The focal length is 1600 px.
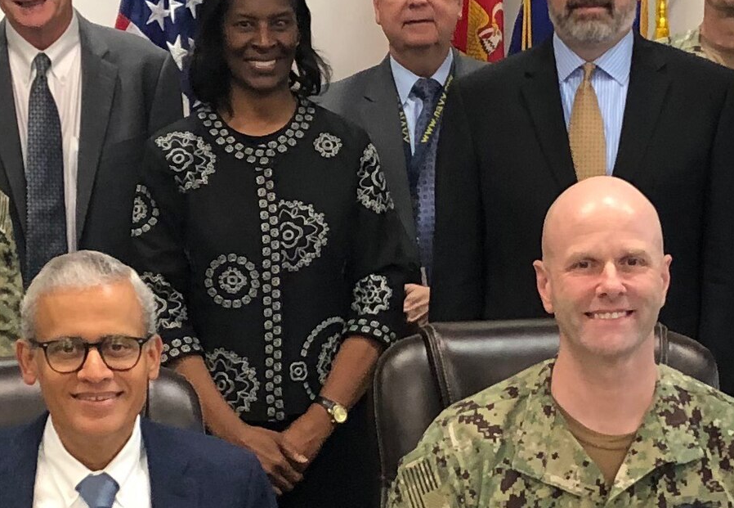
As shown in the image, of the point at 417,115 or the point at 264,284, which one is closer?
the point at 264,284

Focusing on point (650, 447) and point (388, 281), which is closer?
point (650, 447)

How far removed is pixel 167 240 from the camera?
133 inches

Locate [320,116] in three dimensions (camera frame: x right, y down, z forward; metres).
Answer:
(-0.10, -0.30, 3.50)

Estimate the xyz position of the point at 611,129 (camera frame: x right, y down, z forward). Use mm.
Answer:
(519, -263, 3430)

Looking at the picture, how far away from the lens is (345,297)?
3.44m

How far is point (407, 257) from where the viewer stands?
345cm

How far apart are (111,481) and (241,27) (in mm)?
1375

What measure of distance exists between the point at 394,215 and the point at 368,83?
0.62 m

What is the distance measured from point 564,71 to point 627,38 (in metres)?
0.15

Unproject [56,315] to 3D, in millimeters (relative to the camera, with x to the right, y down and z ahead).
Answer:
(-448, 88, 2294)

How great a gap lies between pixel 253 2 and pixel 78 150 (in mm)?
603

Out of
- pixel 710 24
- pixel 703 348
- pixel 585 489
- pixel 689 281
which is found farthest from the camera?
pixel 710 24

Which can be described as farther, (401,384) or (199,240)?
(199,240)

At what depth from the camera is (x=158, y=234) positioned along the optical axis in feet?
11.1

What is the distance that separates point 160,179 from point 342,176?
0.39m

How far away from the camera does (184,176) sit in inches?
133

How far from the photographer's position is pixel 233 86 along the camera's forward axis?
3465 mm

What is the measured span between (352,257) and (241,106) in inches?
15.9

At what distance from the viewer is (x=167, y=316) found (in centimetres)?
333

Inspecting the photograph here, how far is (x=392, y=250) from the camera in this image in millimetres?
3434

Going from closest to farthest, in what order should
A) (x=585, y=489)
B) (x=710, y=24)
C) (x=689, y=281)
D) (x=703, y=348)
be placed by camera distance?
(x=585, y=489), (x=703, y=348), (x=689, y=281), (x=710, y=24)

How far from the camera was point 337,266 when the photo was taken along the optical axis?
3.42m
